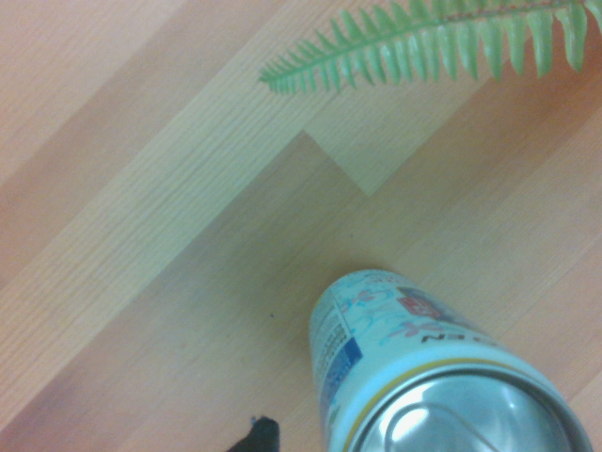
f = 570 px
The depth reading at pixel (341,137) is 23.4 centimetres.
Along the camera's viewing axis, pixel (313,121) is 23.3 centimetres out.
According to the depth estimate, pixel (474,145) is 23.8 centimetres from the camera.
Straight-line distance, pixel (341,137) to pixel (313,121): 1.3 centimetres.
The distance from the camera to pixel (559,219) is 24.0 centimetres.
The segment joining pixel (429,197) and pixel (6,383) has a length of 18.8 centimetres.
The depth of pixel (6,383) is 23.2 centimetres.
